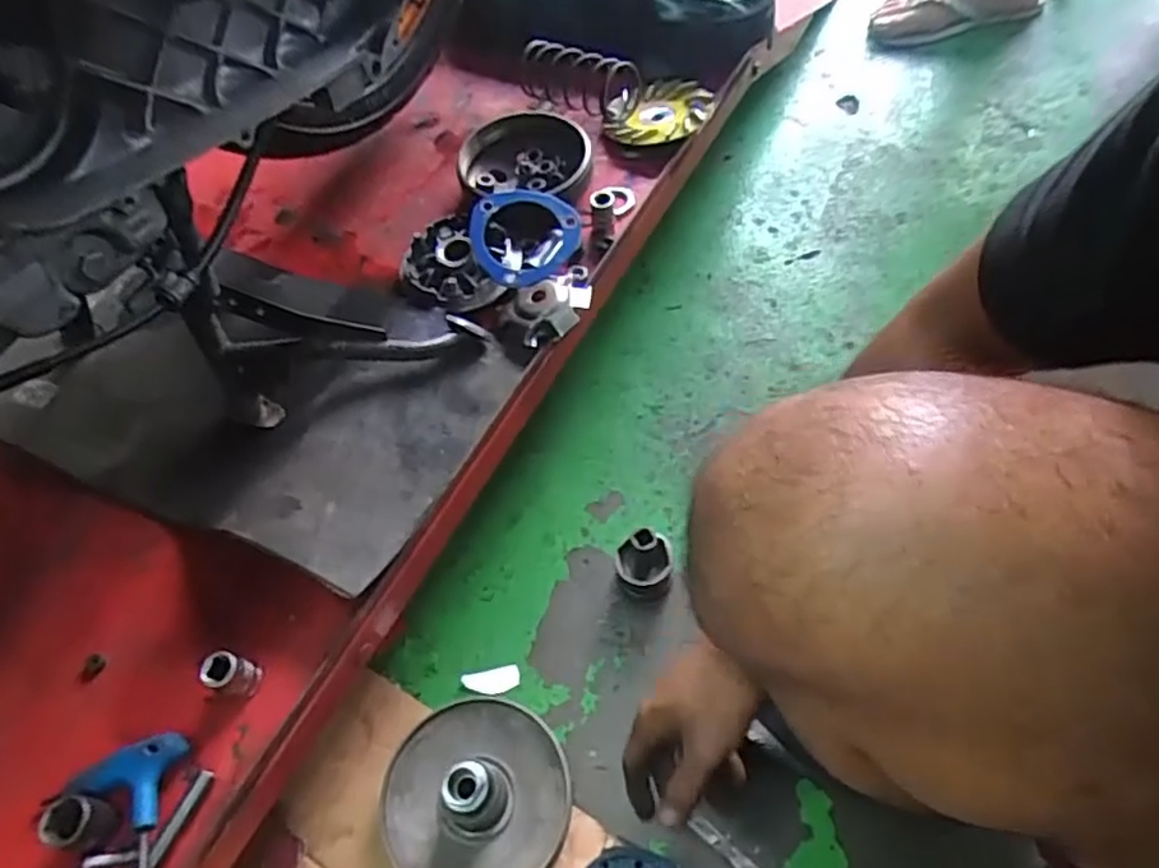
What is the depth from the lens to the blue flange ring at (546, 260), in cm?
67.2
